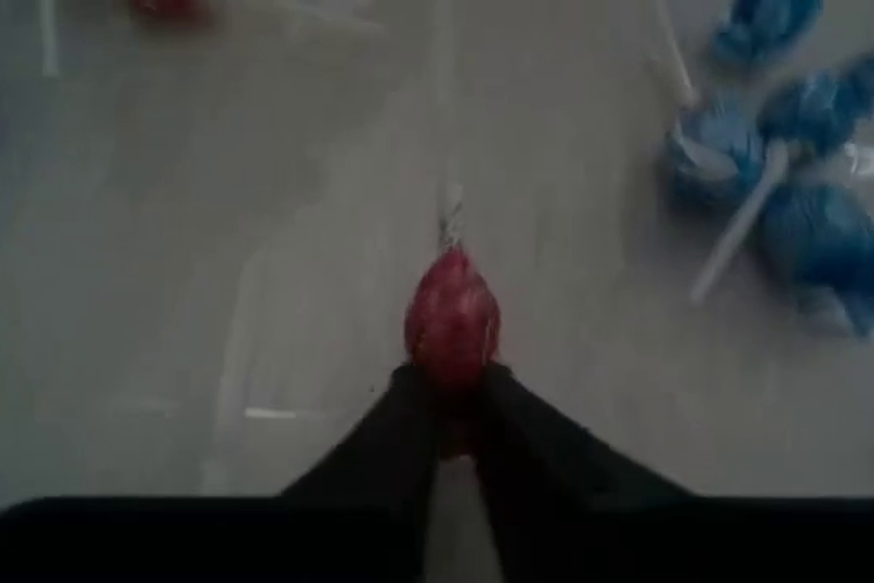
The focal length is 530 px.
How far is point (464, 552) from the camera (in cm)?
10.1
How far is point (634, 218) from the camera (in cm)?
12.9
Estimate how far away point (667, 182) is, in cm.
13.3
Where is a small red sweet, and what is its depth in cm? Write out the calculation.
Location: (453, 320)
Endpoints: (416, 363), (490, 289)
Apparent size = sqrt((490 - 416)**2 + (363 - 289)**2) = 105 px
Actual size ~ 1.9 cm
Distance from the camera = focal length * actual size / apparent size = 530 * 1.9 / 105 = 9.6 cm
